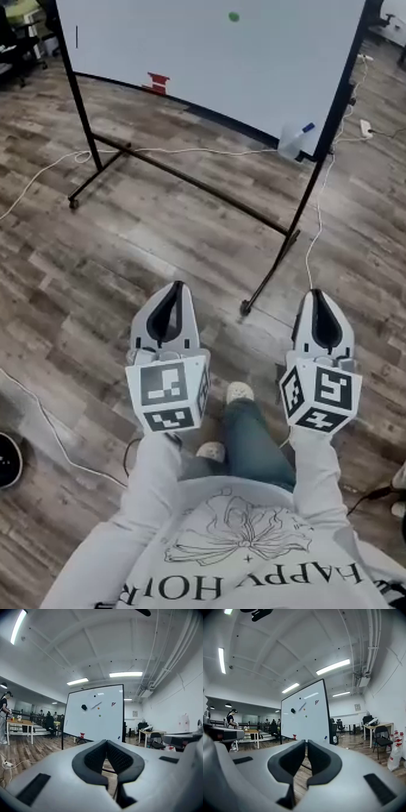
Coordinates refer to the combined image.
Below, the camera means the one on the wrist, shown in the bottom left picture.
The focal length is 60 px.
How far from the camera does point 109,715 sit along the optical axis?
85.4 cm

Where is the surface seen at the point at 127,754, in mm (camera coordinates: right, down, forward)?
(29, 51, 56)

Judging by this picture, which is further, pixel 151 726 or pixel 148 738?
pixel 148 738

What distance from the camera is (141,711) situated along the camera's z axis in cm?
478.6

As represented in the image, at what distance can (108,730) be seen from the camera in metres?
0.815

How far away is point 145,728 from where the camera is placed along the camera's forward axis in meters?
2.378

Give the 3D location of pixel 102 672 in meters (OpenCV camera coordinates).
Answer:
(0.054, -2.103, 2.992)

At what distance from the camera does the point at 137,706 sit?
5039 millimetres

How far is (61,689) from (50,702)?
1.413m

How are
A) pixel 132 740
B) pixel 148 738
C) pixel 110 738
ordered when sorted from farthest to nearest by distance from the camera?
1. pixel 132 740
2. pixel 148 738
3. pixel 110 738

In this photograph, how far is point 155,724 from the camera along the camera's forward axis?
8.713ft

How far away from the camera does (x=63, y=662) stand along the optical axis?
7.575 ft

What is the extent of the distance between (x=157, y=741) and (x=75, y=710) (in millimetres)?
4053

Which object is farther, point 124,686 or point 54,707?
point 54,707

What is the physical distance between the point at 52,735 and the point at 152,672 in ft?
20.415

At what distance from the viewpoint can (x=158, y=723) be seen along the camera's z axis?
2363 millimetres

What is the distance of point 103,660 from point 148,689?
2.790m
